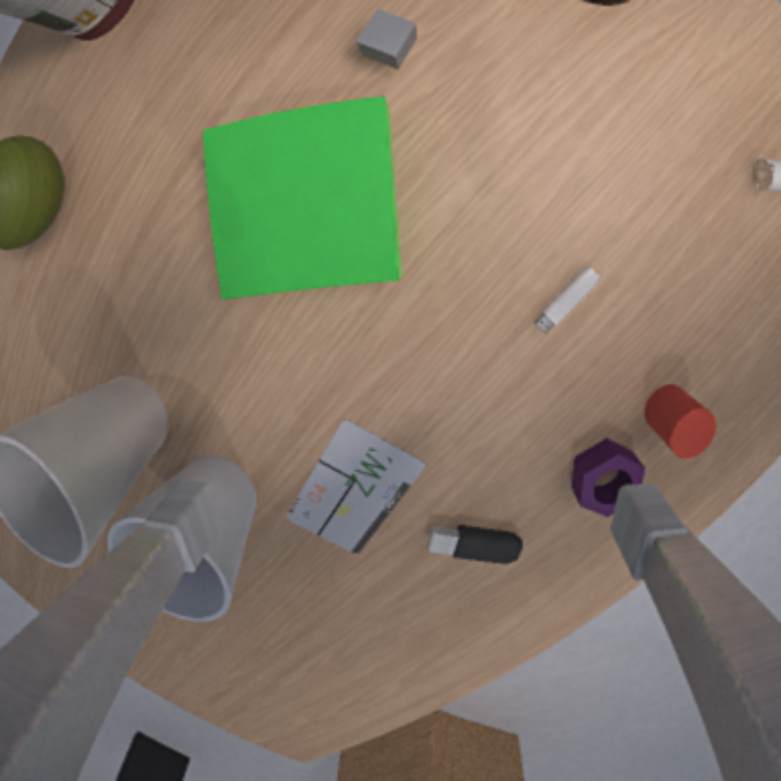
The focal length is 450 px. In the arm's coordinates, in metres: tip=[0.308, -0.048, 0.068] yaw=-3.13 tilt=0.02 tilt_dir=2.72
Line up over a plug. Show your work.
Plug: pixel (568, 299)
Spot straight below the gripper: (420, 347)
Error right in the image ≈ 0.074 m
Error up in the image ≈ 0.027 m
Image right, in the arm's axes = (cos(yaw), sin(yaw)) = (cos(-3.13), sin(-3.13)) = (-1.000, -0.012)
Image up, in the arm's axes = (-sin(yaw), cos(yaw)) = (0.012, -1.000)
Move = error right × image right + error up × image up = 0.074 × (-1.000, -0.012) + 0.027 × (0.012, -1.000) = (-0.074, -0.028) m
Goal = tip + move = (0.308, -0.048) + (-0.074, -0.028) = (0.234, -0.076) m
Distance to move = √((-0.074)² + (-0.028)²) = 0.079 m
Lined up before the move (within 0.02 m)? 0.079 ≥ 0.02, so no
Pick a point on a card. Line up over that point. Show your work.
Card: pixel (354, 487)
Spot straight below the gripper: (420, 347)
Error right in the image ≈ -0.041 m
Error up in the image ≈ -0.085 m
Image right, in the arm's axes = (cos(yaw), sin(yaw)) = (cos(-3.13), sin(-3.13)) = (-1.000, -0.012)
Image up, in the arm's axes = (-sin(yaw), cos(yaw)) = (0.012, -1.000)
Move = error right × image right + error up × image up = -0.041 × (-1.000, -0.012) + (-0.085) × (0.012, -1.000) = (0.040, 0.085) m
Goal = tip + move = (0.308, -0.048) + (0.040, 0.085) = (0.348, 0.037) m
Distance to move = √(0.040² + 0.085²) = 0.094 m
Lined up before the move (within 0.02 m)? 0.094 ≥ 0.02, so no
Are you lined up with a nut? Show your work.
Nut: pixel (594, 466)
Spot straight below the gripper: (420, 347)
Error right in the image ≈ 0.095 m
Error up in the image ≈ -0.062 m
Image right, in the arm's axes = (cos(yaw), sin(yaw)) = (cos(-3.13), sin(-3.13)) = (-1.000, -0.012)
Image up, in the arm's axes = (-sin(yaw), cos(yaw)) = (0.012, -1.000)
Move = error right × image right + error up × image up = 0.095 × (-1.000, -0.012) + (-0.062) × (0.012, -1.000) = (-0.096, 0.061) m
Goal = tip + move = (0.308, -0.048) + (-0.096, 0.061) = (0.212, 0.013) m
Distance to move = √((-0.096)² + 0.061²) = 0.114 m
Lined up (within 0.02 m)? 0.114 ≥ 0.02, so no
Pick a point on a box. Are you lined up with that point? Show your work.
Box: pixel (304, 198)
Spot straight below the gripper: (420, 347)
Error right in the image ≈ -0.050 m
Error up in the image ≈ 0.078 m
Image right, in the arm's axes = (cos(yaw), sin(yaw)) = (cos(-3.13), sin(-3.13)) = (-1.000, -0.012)
Image up, in the arm's axes = (-sin(yaw), cos(yaw)) = (0.012, -1.000)
Move = error right × image right + error up × image up = -0.050 × (-1.000, -0.012) + 0.078 × (0.012, -1.000) = (0.051, -0.077) m
Goal = tip + move = (0.308, -0.048) + (0.051, -0.077) = (0.359, -0.125) m
Distance to move = √(0.051² + (-0.077)²) = 0.092 m
Lined up (within 0.02 m)? 0.092 ≥ 0.02, so no
